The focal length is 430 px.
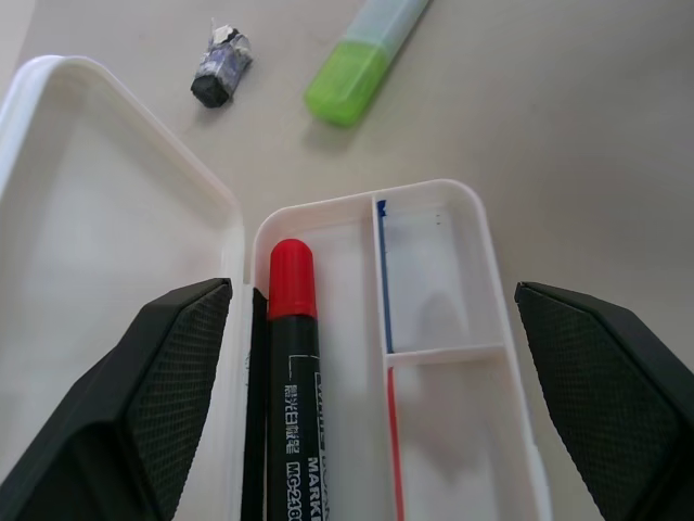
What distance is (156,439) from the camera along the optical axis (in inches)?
2.49

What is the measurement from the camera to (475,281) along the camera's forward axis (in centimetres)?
15.2

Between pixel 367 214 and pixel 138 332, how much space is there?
0.123 metres

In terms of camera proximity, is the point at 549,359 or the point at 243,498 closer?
the point at 549,359

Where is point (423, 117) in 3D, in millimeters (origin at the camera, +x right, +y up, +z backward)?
(36, 68, -194)

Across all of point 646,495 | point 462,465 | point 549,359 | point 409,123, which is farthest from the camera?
point 409,123

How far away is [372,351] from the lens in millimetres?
155

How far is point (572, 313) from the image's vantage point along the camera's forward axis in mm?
79

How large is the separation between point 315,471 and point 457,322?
0.068 metres

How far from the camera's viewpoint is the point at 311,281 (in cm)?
16.5

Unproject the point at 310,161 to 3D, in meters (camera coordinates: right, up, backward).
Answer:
(-0.016, 0.050, -0.205)

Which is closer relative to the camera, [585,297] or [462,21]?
[585,297]

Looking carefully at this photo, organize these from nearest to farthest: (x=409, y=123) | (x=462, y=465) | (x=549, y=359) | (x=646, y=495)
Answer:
(x=646, y=495) → (x=549, y=359) → (x=462, y=465) → (x=409, y=123)

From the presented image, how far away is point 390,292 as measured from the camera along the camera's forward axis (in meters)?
0.162

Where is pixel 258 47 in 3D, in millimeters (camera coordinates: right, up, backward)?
(-53, 134, -257)

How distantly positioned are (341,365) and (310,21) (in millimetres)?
207

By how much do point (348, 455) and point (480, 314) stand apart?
6.6 cm

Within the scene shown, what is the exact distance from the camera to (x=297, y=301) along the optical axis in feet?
0.517

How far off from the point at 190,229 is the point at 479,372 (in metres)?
0.111

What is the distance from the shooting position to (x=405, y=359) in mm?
145

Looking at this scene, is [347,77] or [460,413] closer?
[460,413]

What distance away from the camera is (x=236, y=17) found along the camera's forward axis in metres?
0.278

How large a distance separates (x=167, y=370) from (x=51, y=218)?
0.191 ft
